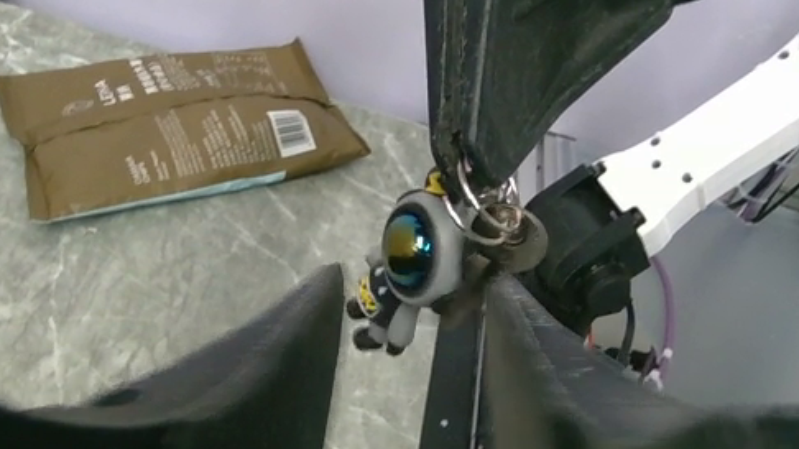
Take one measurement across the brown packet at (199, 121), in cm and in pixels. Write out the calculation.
Actual span: about 27.6 cm
Edges: (26, 148), (331, 102)
Apparent span = sqrt((331 - 26)^2 + (148 - 102)^2) = 308 px
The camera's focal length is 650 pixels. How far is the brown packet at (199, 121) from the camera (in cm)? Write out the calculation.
Depth = focal length * actual span / apparent span = 650 * 27.6 / 308 = 58.2 cm
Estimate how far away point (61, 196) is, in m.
0.482
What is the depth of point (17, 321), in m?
0.425
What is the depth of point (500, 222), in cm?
12.5
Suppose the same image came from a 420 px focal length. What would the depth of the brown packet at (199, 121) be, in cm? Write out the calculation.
Depth = focal length * actual span / apparent span = 420 * 27.6 / 308 = 37.6 cm
